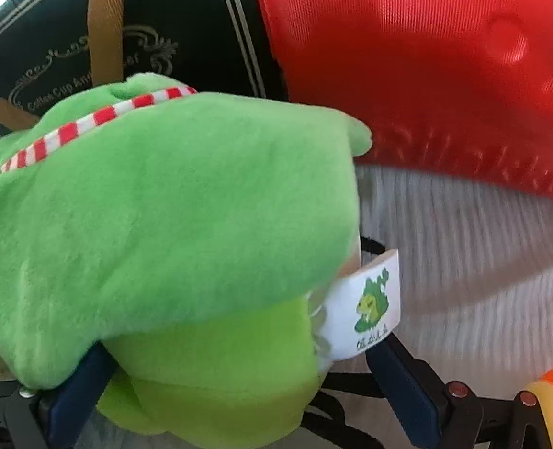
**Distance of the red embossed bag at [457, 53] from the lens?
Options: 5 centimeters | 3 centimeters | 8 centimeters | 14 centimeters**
8 centimeters

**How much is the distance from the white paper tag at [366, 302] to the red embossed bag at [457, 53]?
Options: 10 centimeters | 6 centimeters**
10 centimeters

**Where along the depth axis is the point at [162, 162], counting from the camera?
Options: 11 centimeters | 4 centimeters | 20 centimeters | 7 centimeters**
7 centimeters

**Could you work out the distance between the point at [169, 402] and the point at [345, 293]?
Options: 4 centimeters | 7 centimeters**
7 centimeters

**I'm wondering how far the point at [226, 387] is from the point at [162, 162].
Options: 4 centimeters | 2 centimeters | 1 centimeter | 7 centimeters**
7 centimeters

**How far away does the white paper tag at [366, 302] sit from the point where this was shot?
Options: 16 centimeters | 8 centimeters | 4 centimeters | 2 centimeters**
8 centimeters

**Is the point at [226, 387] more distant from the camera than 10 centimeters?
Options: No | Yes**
No

